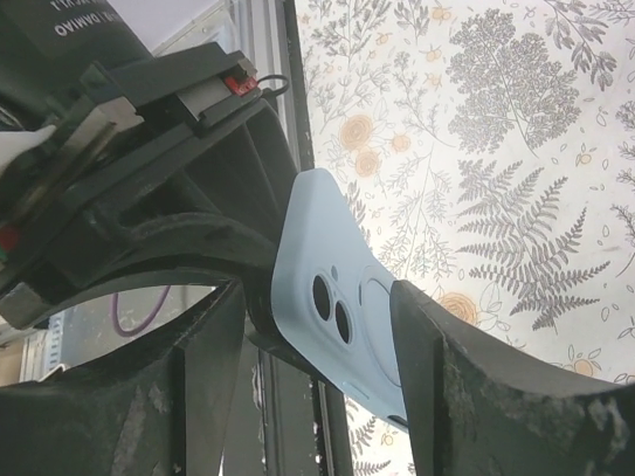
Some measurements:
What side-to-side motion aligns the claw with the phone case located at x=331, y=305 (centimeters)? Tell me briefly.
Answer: Roughly 0.6 cm right for the phone case located at x=331, y=305.
